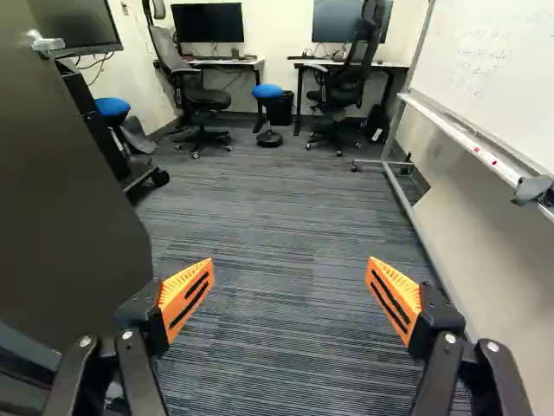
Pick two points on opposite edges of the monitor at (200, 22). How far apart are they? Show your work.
Physical size ≈ 76.2 cm
Opposite edges: (175, 23), (242, 22)
Size in pixels = √((242 − 175)² + (23 − 22)²) = 67 px
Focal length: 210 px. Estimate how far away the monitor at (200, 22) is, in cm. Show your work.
Distance = focal length × physical size ÷ size in pixels = 210 × 76.2 ÷ 67 = 238.8 cm
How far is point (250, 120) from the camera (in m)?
3.144
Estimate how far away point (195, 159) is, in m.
2.141
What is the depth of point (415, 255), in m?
1.239
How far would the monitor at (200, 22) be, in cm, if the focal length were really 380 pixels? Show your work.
Distance = focal length × physical size ÷ size in pixels = 380 × 76.2 ÷ 67 = 432.2 cm
